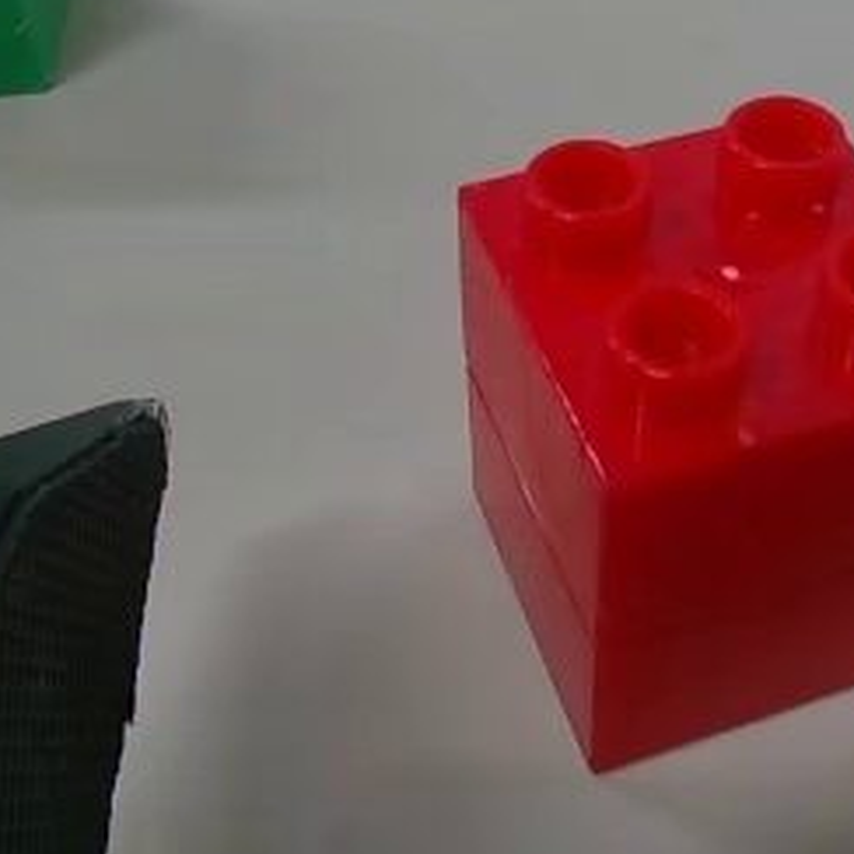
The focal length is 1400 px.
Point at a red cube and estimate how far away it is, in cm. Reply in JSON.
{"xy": [743, 390], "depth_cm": 8.8}
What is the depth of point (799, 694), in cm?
10.8
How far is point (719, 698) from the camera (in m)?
0.103
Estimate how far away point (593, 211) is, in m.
0.093
